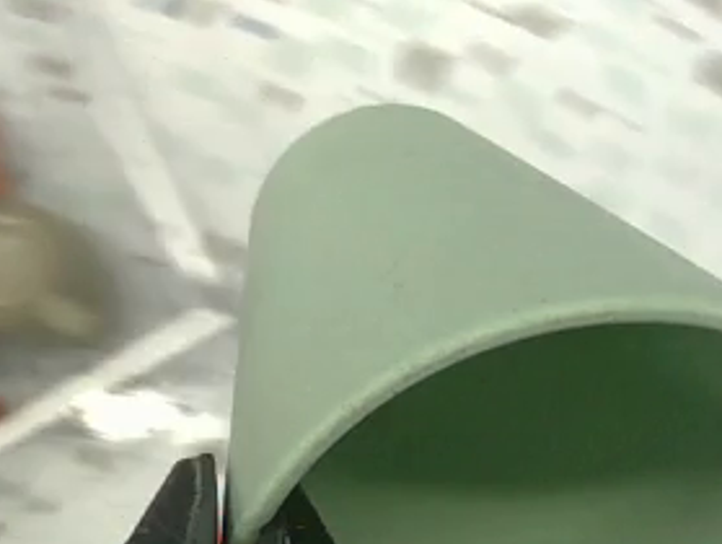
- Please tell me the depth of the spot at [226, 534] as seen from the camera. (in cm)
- Approximately 11.4 cm.
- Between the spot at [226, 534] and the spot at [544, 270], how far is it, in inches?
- I get 1.9 in.
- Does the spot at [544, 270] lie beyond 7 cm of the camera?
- Yes
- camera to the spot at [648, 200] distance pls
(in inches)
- Approximately 19.6 in.
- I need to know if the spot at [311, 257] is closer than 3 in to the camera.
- No
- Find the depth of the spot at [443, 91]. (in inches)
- It's about 20.7 in away.
